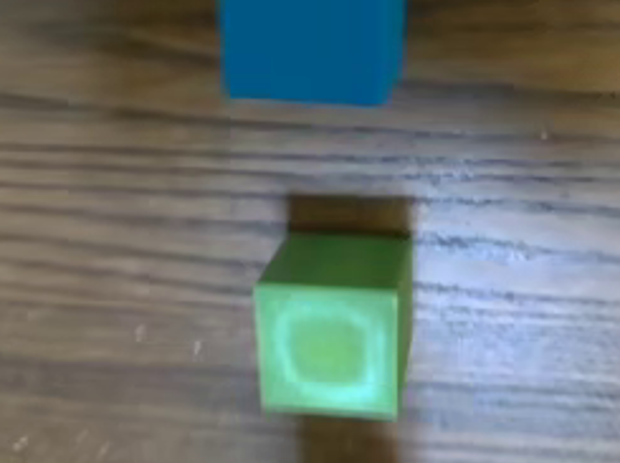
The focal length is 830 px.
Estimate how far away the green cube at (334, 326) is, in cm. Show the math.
Actual span ≈ 3.5 cm
Edge pixels: (334, 236), (334, 413)
Span in pixels = 413 − 236 = 177 px
Distance from the camera = focal length × actual span ÷ span in pixels = 830 × 3.5 ÷ 177 = 16.4 cm
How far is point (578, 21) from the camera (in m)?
0.148
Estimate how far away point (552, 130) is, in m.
0.156
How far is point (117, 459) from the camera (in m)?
0.198
